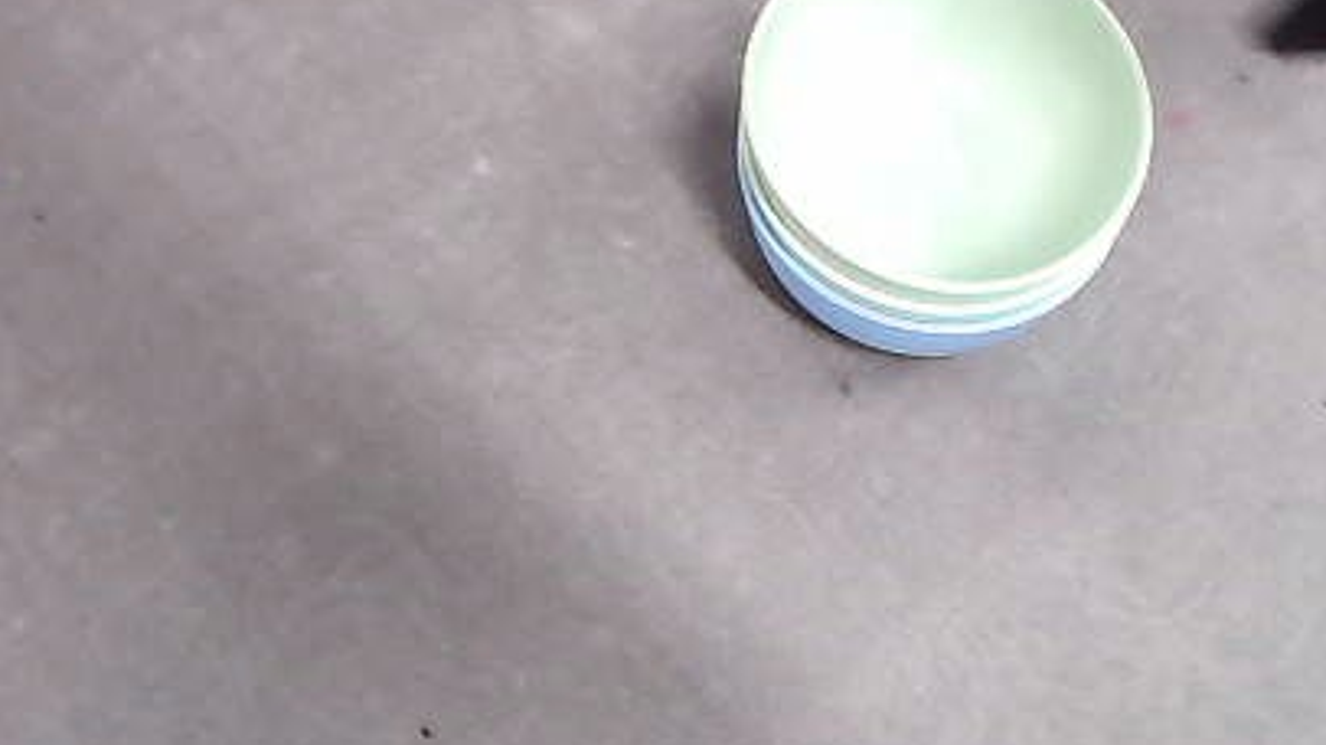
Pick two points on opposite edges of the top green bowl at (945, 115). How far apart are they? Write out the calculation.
Physical size ~ 14.6 cm
Edges: (744, 59), (1144, 159)
Size in the image = sqrt((1144 - 744)**2 + (159 - 59)**2) = 412 px
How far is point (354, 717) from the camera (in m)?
0.48
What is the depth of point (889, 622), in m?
0.51
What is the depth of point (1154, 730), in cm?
50.7
